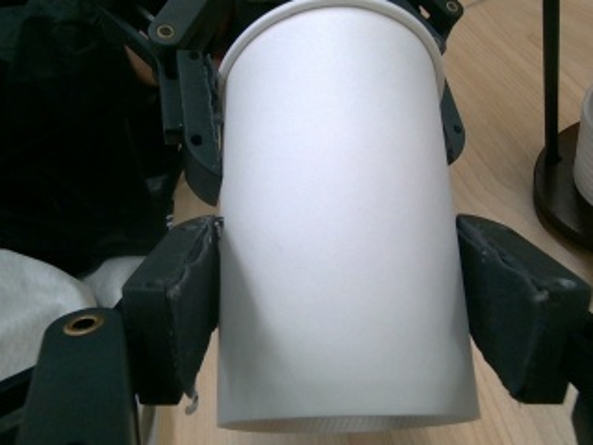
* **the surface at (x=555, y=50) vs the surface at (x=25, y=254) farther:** The surface at (x=25, y=254)
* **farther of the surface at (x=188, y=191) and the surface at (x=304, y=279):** The surface at (x=188, y=191)
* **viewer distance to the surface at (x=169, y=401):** 7 cm
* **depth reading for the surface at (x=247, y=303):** 7 cm
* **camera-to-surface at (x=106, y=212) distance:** 36 cm
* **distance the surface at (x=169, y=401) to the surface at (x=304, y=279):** 3 cm
